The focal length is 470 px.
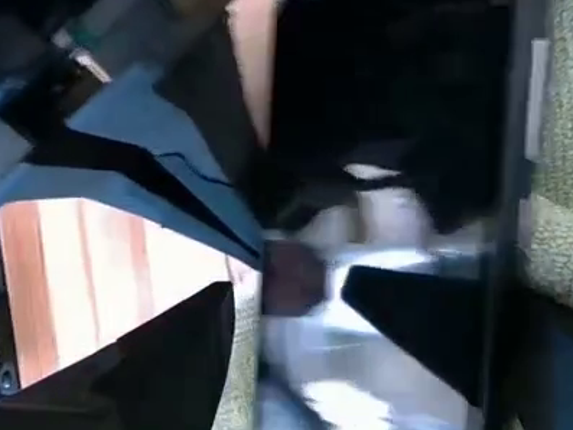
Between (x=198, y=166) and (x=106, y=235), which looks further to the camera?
(x=106, y=235)

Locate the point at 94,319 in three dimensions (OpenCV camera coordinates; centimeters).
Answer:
(-9.6, 5.3, 24.0)

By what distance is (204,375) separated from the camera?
8.1 centimetres

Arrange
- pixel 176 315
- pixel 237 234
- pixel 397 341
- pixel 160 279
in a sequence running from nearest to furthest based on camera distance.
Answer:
pixel 176 315 → pixel 397 341 → pixel 237 234 → pixel 160 279

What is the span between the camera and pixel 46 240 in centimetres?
26.6

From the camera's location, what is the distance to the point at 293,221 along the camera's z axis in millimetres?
125

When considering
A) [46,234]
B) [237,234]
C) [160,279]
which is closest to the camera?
[237,234]

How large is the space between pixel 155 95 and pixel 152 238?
0.108 m

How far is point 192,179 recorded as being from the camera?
121 mm

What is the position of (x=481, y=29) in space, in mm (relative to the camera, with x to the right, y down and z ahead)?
(42, -40, 97)

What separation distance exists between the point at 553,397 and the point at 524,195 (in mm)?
40

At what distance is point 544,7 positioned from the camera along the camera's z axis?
0.093 m

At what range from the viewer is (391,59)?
0.107m

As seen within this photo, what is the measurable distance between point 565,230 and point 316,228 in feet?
0.189

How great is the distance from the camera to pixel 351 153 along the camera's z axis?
114mm

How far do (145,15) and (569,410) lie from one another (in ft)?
0.358

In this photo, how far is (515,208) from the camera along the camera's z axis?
9.4 cm

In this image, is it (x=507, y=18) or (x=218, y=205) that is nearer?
(x=507, y=18)

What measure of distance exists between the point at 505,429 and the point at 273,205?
7.7cm

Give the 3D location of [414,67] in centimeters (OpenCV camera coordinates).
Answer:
(2.9, -3.4, 10.4)

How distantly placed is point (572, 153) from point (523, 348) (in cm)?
4.4

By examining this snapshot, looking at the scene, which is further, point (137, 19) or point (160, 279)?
point (160, 279)

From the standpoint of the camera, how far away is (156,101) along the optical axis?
0.347ft
